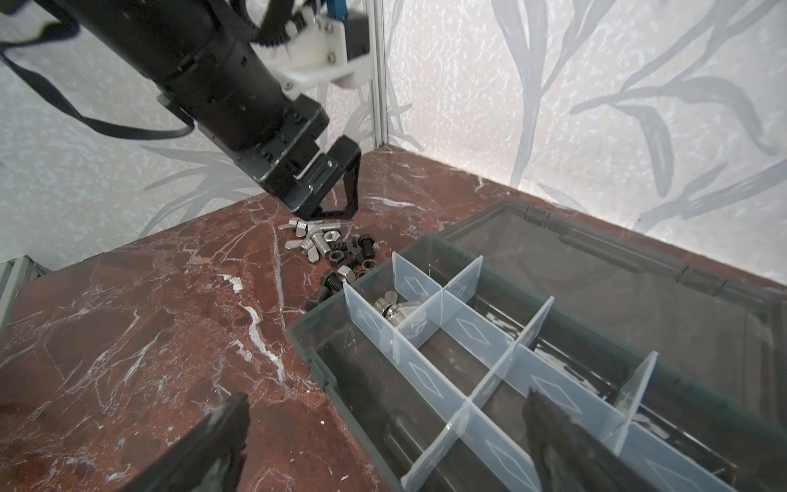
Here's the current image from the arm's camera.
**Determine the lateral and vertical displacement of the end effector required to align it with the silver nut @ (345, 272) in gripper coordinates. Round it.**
You'd move 4 centimeters left and 9 centimeters down.

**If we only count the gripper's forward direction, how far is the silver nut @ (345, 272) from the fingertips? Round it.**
About 23 centimeters, forward only.

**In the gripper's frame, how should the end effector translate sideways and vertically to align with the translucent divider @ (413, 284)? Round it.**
You'd move 4 centimeters right and 8 centimeters down.

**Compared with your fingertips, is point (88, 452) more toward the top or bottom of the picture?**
Point (88, 452) is closer to the bottom edge than the fingertips.

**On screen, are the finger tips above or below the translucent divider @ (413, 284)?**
The finger tips appear below the translucent divider @ (413, 284) in the 2D image.

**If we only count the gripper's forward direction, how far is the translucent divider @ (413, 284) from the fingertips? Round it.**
About 19 centimeters, forward only.

